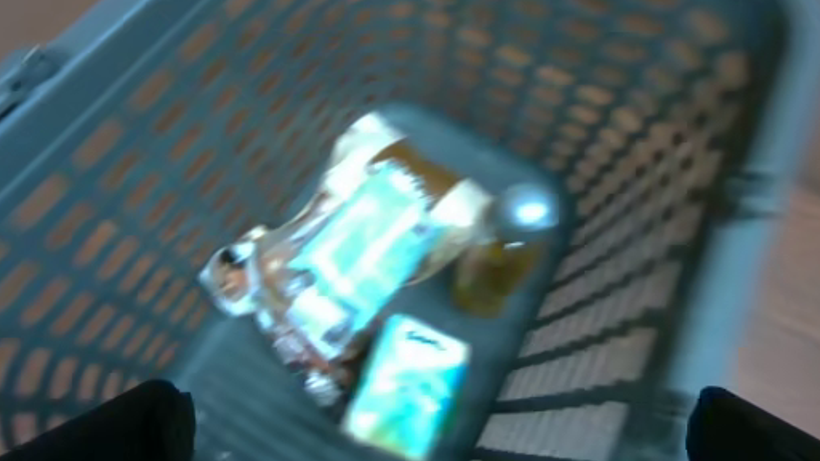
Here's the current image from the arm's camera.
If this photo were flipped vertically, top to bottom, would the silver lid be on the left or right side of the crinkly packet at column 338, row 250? Right.
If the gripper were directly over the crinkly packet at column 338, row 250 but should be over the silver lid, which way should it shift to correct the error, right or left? Right.
